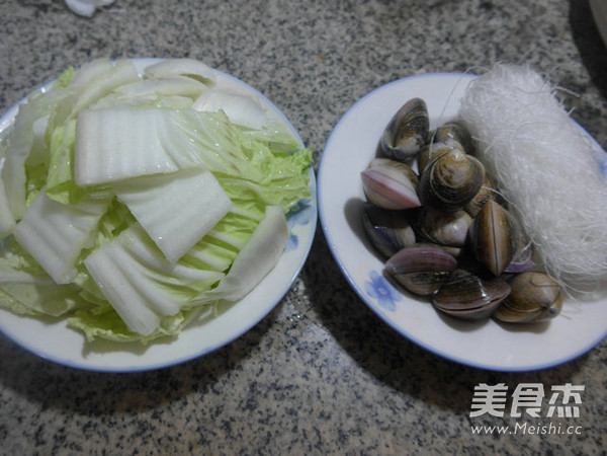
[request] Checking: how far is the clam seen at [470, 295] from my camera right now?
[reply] The camera sees the clam seen at [470, 295] at a depth of 32.4 centimeters.
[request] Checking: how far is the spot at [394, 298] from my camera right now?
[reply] The camera sees the spot at [394, 298] at a depth of 33.5 centimeters.
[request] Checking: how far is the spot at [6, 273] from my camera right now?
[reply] The camera sees the spot at [6, 273] at a depth of 31.0 centimeters.
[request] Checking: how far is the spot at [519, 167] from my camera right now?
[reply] The camera sees the spot at [519, 167] at a depth of 37.2 centimeters.
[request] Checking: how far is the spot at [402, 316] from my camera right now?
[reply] The camera sees the spot at [402, 316] at a depth of 32.8 centimeters.
